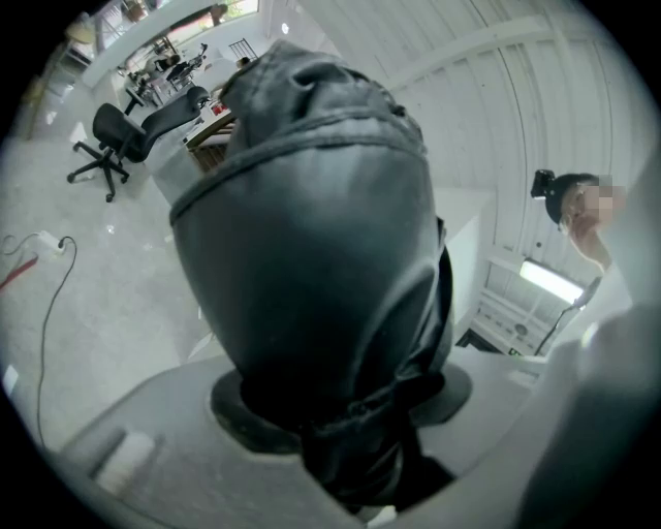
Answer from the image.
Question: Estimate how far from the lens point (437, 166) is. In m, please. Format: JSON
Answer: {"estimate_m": 1.5}

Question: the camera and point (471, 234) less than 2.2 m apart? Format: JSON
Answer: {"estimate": true}

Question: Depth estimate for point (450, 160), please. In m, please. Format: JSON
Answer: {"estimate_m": 1.3}

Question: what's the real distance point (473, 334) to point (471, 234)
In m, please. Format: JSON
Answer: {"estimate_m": 2.5}

